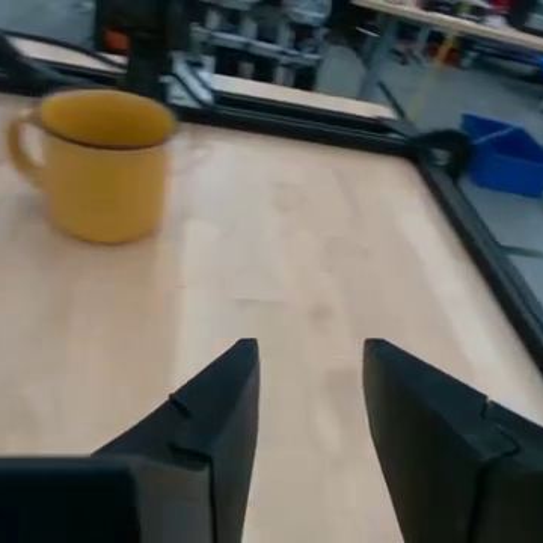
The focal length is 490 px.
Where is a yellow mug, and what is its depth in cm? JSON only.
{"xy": [106, 128], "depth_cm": 43.0}
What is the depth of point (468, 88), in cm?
384.0
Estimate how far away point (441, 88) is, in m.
3.689
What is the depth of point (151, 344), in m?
0.341
